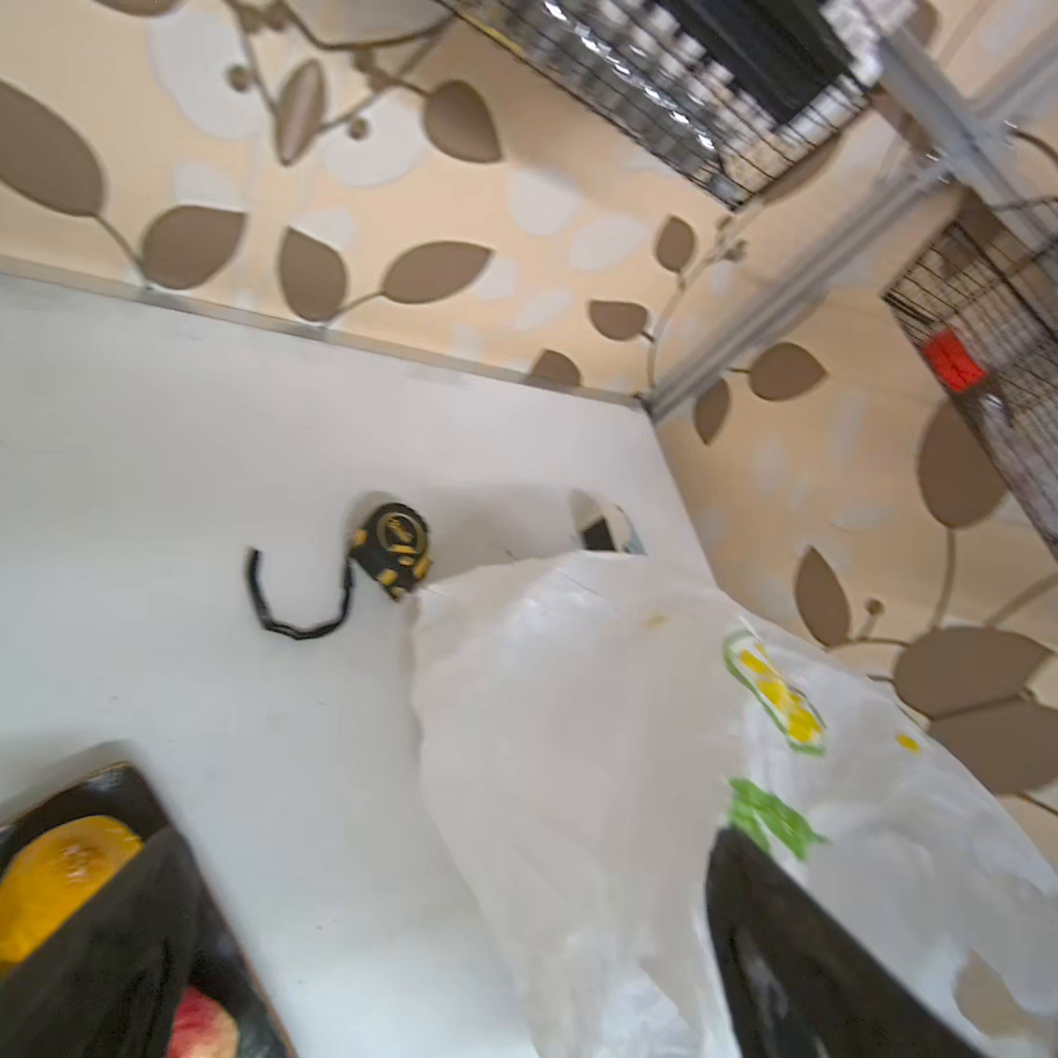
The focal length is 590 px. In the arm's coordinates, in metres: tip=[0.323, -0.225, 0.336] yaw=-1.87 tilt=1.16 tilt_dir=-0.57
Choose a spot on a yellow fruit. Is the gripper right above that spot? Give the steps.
Yellow fruit: pixel (65, 865)
Where the gripper would land: (139, 950)
Gap right in the image ≈ -0.048 m
Gap up in the image ≈ 0.026 m
Image right, in the arm's axes = (cos(yaw), sin(yaw)) = (cos(-1.87), sin(-1.87)) = (-0.295, -0.956)
Image up, in the arm's axes = (-sin(yaw), cos(yaw)) = (0.956, -0.295)
Move = gap right × image right + gap up × image up = -0.048 × (-0.295, -0.956) + 0.026 × (0.956, -0.295) = (0.039, 0.038) m
Goal = tip + move = (0.323, -0.225) + (0.039, 0.038) = (0.362, -0.187) m
Length of the move = √(0.039² + 0.038²) = 0.054 m
Lined up (within 0.02 m)? 0.054 ≥ 0.02, so no
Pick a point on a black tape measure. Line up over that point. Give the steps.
Black tape measure: pixel (389, 541)
Where the gripper would land: (139, 950)
Gap right in the image ≈ 0.108 m
Gap up in the image ≈ 0.253 m
Image right, in the arm's axes = (cos(yaw), sin(yaw)) = (cos(-1.87), sin(-1.87)) = (-0.295, -0.956)
Image up, in the arm's axes = (-sin(yaw), cos(yaw)) = (0.956, -0.295)
Move = gap right × image right + gap up × image up = 0.108 × (-0.295, -0.956) + 0.253 × (0.956, -0.295) = (0.210, -0.178) m
Goal = tip + move = (0.323, -0.225) + (0.210, -0.178) = (0.533, -0.403) m
Length of the move = √(0.210² + (-0.178)²) = 0.275 m
Lined up to begin with (within 0.02 m)? 0.275 ≥ 0.02, so no
